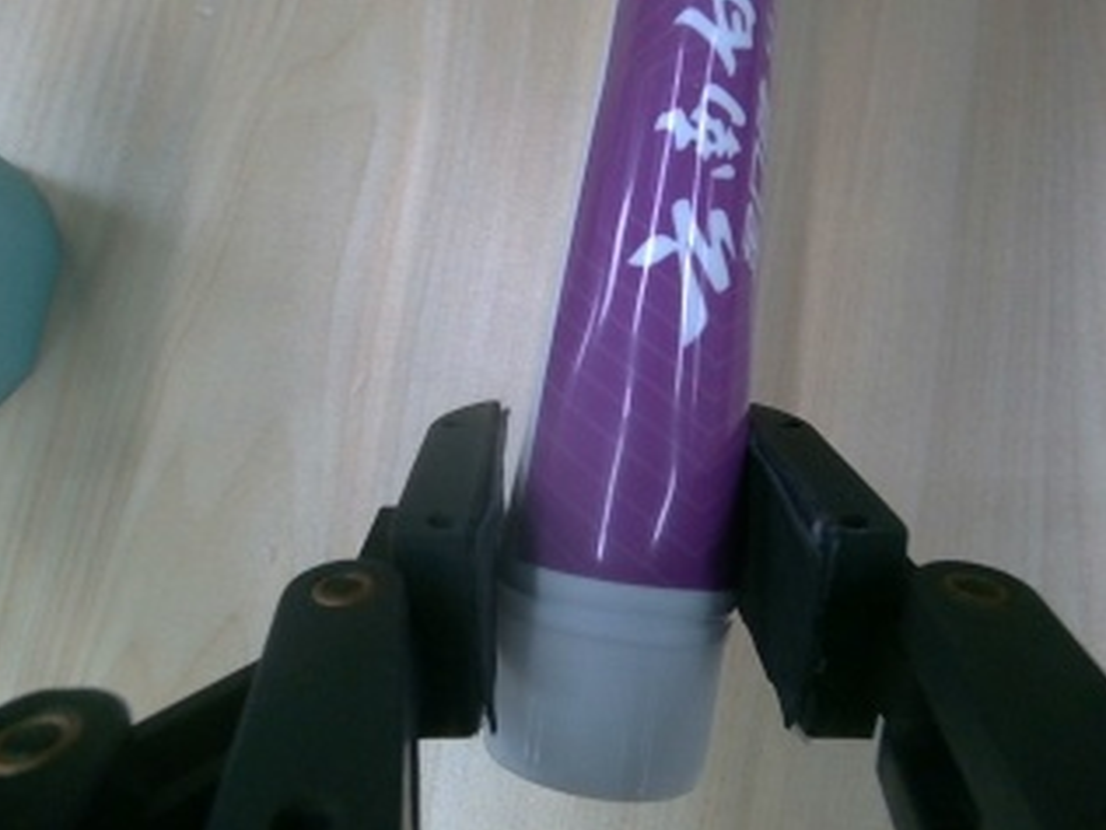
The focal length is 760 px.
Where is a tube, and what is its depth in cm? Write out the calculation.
Location: (617, 565)
Edges: (544, 388), (746, 402)
Apparent size = sqrt((746 - 544)^2 + (402 - 388)^2) = 202 px
True size ≈ 2.4 cm
Depth = focal length * true size / apparent size = 760 * 2.4 / 202 = 9.0 cm
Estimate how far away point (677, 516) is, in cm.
8.4
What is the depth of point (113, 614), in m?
0.162
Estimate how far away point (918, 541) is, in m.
0.144
